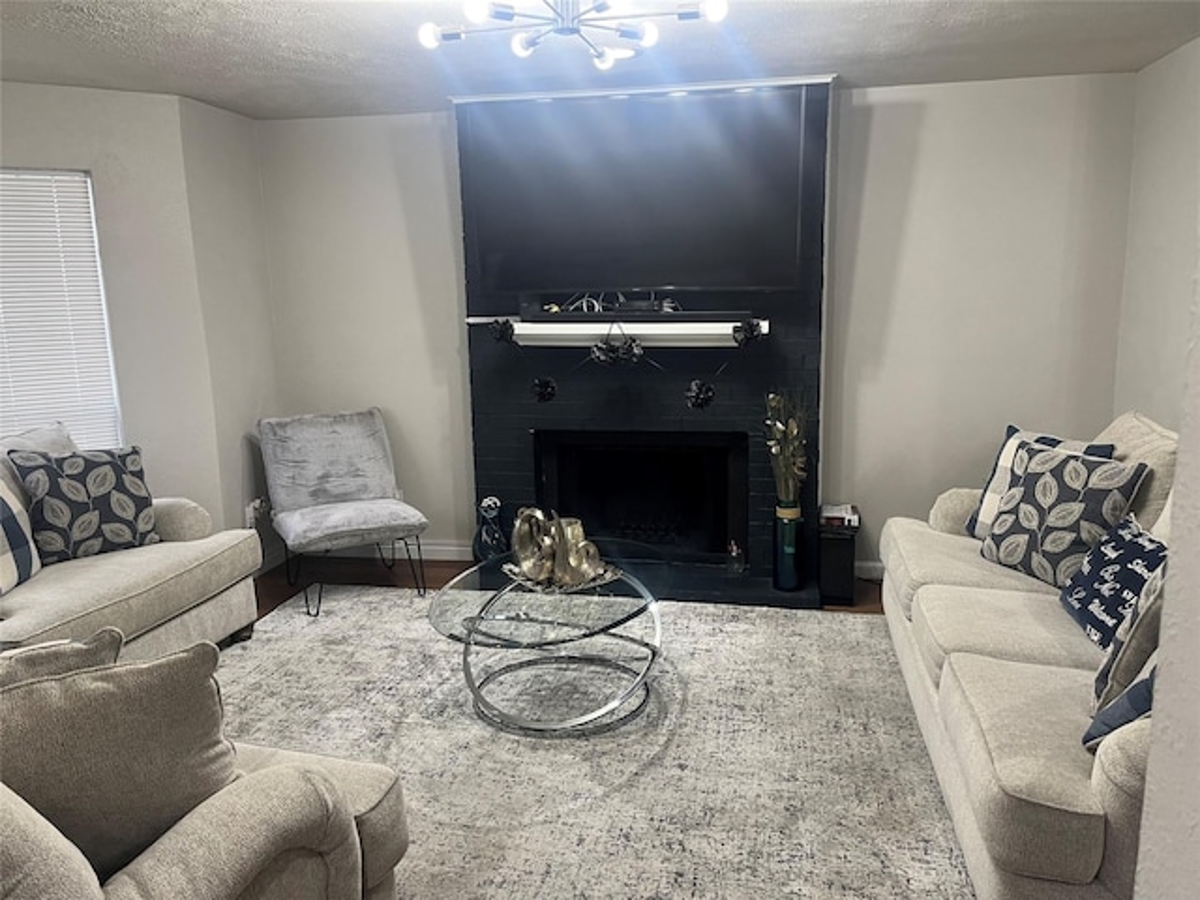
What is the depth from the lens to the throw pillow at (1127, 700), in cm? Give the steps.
Edges: (1156, 670), (1082, 744)
True span across the view ≈ 22.1 cm
Span in pixels = √((1156 - 1082)² + (744 - 670)²) = 105 px
Focal length ≈ 920 px
Distance = focal length · true span / span in pixels = 920 · 22.1 / 105 = 193.6 cm
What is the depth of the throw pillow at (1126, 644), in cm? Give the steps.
Edges: (1166, 562), (1096, 709)
True span across the view ≈ 36.5 cm
Span in pixels = √((1166 - 1096)² + (709 - 562)²) = 163 px
Distance = focal length · true span / span in pixels = 920 · 36.5 / 163 = 206.0 cm
